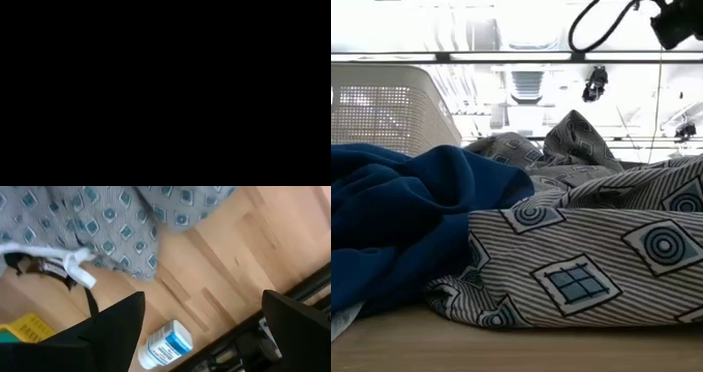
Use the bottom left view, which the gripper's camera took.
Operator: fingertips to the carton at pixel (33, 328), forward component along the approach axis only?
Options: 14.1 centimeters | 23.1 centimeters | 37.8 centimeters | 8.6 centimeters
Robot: 14.1 centimeters
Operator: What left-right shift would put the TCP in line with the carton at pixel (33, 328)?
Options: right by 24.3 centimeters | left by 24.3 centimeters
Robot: left by 24.3 centimeters
